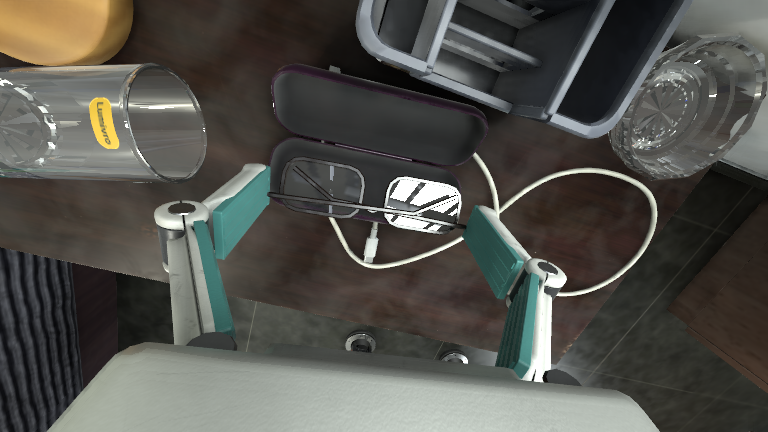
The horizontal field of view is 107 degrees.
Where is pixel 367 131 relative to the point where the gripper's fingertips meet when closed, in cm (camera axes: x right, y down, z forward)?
(-0.6, -6.1, 4.8)

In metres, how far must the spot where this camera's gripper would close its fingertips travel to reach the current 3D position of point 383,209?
0.006

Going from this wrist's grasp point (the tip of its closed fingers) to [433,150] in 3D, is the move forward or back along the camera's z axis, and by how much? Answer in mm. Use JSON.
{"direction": "forward", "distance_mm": 57}

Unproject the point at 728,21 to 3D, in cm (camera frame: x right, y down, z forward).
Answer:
(22.2, -12.5, 18.5)

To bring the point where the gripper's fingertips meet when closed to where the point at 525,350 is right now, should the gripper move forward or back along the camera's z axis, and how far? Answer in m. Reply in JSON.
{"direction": "back", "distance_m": 0.087}

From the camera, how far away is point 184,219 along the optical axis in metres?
0.103

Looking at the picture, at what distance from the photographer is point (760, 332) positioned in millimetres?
735

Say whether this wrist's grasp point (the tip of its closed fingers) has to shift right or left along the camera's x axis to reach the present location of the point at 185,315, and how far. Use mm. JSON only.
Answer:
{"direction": "left", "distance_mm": 48}

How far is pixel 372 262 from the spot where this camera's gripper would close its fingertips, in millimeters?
116

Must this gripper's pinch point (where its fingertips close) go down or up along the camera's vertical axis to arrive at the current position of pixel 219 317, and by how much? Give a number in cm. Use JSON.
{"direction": "down", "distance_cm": 3.0}

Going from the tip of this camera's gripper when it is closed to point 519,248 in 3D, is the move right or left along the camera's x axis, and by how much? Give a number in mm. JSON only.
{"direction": "right", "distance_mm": 72}

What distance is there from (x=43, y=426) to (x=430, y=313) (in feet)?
2.517

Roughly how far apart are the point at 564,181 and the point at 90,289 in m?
0.831

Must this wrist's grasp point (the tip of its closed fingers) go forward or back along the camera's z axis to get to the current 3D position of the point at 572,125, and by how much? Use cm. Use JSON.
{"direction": "back", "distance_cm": 2.5}

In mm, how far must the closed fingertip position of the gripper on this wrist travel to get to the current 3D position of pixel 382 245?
103

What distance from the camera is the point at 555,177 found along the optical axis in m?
0.249

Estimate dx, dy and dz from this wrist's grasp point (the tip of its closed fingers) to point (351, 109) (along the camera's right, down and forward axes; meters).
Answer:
(-0.017, -0.072, 0.032)

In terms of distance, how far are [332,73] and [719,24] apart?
25.8 centimetres

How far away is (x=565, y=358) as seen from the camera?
1009mm

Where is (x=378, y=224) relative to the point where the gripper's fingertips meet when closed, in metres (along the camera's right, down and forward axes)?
(0.001, 0.012, 0.089)
